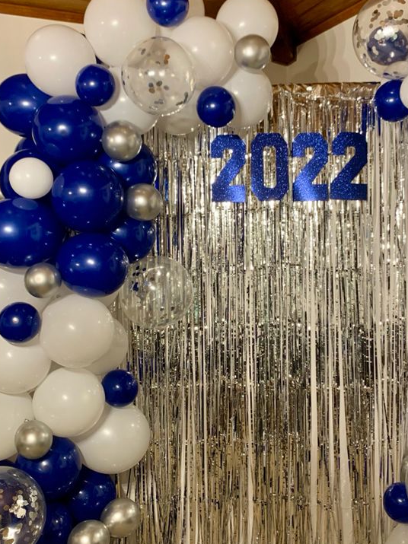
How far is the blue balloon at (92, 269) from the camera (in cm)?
181.2
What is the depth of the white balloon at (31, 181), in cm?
183.6
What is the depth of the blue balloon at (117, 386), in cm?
202.9
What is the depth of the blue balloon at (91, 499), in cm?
205.5
